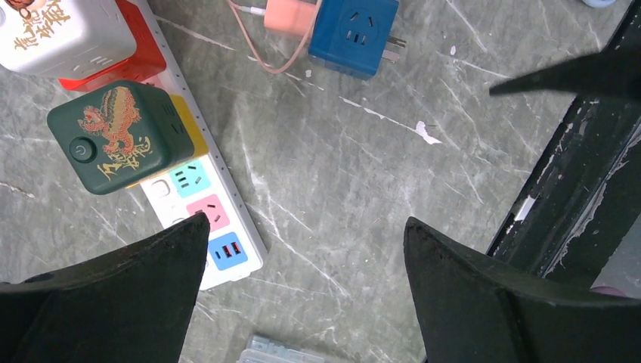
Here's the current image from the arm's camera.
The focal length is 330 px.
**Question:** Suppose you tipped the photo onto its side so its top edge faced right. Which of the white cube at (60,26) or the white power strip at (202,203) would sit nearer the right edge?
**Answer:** the white cube

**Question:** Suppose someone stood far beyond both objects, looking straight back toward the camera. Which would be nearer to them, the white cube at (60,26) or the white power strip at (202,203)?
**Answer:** the white power strip

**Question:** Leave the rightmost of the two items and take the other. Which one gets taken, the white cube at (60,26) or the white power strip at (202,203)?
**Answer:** the white cube

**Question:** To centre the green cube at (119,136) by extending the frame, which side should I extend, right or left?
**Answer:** left

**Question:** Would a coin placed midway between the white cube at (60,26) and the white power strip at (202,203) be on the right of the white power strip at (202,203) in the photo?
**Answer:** no

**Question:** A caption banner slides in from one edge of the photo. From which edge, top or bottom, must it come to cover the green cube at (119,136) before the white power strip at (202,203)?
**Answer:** top

